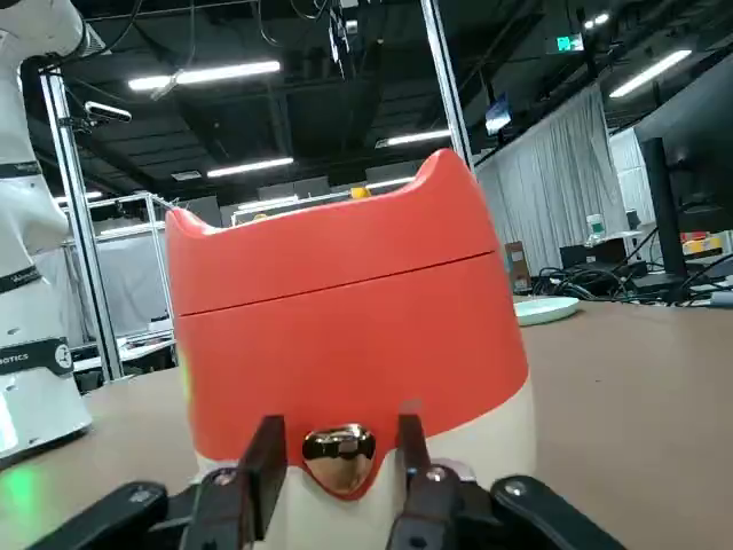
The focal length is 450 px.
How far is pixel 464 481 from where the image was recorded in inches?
4.53

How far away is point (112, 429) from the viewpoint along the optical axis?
64.7 centimetres

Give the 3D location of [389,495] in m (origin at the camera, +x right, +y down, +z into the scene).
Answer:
(0.008, 0.079, 0.159)

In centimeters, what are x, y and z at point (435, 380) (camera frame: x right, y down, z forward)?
(2.5, 3.9, 16.4)

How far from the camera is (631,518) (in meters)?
0.224

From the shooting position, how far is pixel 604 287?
0.954 metres

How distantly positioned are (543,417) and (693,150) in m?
0.859

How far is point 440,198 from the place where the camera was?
0.172 meters

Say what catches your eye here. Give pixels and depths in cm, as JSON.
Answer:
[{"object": "lid", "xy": [326, 240], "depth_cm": 15.9}, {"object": "little gold latch", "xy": [340, 450], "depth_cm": 15.0}]

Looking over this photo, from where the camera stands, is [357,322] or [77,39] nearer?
[357,322]

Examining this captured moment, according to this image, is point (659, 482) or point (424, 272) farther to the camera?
point (659, 482)

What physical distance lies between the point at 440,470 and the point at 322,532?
80 millimetres

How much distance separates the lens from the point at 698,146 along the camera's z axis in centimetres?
91.4

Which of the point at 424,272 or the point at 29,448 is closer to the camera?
the point at 424,272

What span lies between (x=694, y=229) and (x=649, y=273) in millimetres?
138

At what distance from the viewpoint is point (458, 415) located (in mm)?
167

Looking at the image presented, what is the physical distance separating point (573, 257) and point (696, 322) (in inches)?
27.59

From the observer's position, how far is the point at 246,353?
16.5cm
